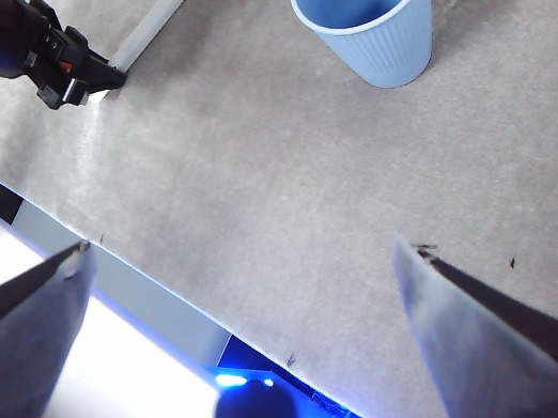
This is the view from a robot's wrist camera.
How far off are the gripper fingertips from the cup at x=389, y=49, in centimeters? Around 20.5 cm.
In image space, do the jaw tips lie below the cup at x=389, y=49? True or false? True.
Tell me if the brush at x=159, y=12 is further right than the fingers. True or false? False.
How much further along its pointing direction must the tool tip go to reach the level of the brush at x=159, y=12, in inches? Around 16.2 in.
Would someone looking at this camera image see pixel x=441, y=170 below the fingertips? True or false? False.
